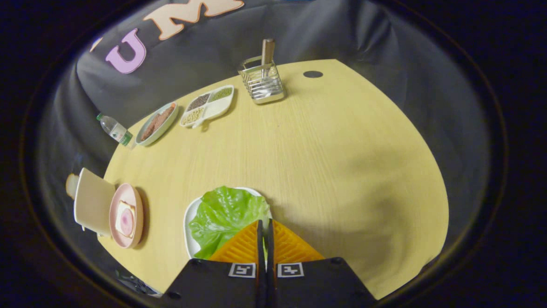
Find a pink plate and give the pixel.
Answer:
[138, 207]

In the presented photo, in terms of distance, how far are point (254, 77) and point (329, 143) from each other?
0.227m

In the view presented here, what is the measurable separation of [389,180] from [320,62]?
534 millimetres

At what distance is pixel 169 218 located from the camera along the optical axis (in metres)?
0.212

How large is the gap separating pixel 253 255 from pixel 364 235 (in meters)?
0.142

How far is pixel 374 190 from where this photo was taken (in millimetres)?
170

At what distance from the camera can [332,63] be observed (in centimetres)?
45.5

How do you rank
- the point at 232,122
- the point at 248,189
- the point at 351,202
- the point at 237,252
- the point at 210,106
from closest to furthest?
the point at 237,252, the point at 351,202, the point at 248,189, the point at 232,122, the point at 210,106

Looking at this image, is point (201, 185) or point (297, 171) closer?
point (297, 171)

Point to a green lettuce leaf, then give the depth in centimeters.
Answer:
[224, 217], 16.3 centimeters

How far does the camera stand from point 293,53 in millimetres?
483

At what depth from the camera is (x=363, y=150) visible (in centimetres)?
21.4

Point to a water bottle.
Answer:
(114, 128)

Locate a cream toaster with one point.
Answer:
(91, 202)

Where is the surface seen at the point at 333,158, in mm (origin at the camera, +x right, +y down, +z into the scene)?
(90, 7, 218)

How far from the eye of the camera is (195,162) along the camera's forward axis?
0.280 m

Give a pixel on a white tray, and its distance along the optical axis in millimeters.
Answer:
(188, 216), 195 millimeters

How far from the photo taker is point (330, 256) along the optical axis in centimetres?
12.9

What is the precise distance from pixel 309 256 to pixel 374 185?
15.4cm

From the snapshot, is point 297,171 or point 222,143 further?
point 222,143

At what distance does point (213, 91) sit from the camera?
44.3cm

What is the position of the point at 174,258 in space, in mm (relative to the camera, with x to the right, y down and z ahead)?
(-171, 204, 158)

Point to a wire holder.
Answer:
(262, 84)
